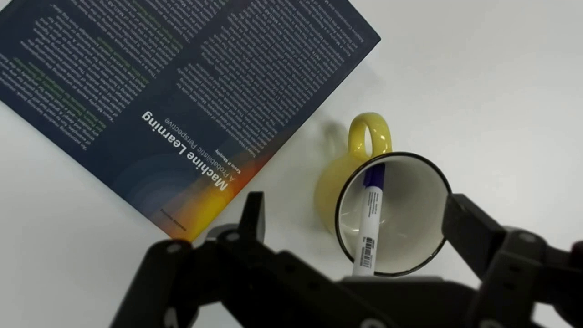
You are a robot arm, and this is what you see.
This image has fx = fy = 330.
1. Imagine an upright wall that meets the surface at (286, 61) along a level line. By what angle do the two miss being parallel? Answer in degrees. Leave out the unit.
89
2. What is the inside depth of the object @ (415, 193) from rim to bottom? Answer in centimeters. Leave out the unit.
8.2
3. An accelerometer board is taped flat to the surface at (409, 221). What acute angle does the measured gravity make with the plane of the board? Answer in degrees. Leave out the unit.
6
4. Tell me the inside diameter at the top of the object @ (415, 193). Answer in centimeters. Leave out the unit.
8.7
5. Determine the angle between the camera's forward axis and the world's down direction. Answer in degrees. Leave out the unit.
11
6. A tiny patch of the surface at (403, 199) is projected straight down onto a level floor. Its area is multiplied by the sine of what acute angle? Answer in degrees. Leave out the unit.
13
